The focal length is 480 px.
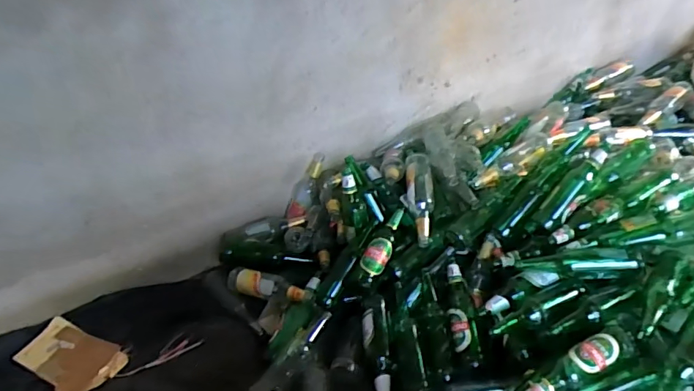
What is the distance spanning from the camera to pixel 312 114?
53.09 inches

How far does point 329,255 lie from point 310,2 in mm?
633

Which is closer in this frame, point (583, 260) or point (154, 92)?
point (583, 260)

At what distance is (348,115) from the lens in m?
1.41

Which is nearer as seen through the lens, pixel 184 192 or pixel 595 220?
pixel 595 220

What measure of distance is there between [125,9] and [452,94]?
37.22 inches

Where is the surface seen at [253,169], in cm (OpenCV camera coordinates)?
(-26.2, -7.3, 136.3)

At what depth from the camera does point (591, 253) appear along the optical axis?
1.05 meters

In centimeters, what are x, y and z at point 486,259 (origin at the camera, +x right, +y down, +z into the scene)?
(34.9, 16.0, 119.7)

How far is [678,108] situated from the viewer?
144.3cm

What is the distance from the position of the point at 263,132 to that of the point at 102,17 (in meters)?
0.45

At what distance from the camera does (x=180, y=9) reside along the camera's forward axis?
114.6cm

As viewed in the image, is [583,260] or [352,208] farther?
[352,208]

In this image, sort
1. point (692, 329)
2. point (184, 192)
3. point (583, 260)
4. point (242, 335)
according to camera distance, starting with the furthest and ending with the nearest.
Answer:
point (184, 192)
point (242, 335)
point (583, 260)
point (692, 329)

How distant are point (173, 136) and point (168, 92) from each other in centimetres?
10.7

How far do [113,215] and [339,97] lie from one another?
66.3 centimetres

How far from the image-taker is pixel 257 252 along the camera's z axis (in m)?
1.32

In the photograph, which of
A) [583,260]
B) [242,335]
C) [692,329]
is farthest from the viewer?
[242,335]

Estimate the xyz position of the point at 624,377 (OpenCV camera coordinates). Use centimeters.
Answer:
(56.0, 36.6, 95.6)

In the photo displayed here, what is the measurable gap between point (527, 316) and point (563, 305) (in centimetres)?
7.7

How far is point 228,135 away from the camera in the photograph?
127.4 cm

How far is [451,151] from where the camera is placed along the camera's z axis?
1.24 meters

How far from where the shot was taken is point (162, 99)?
117.3 cm
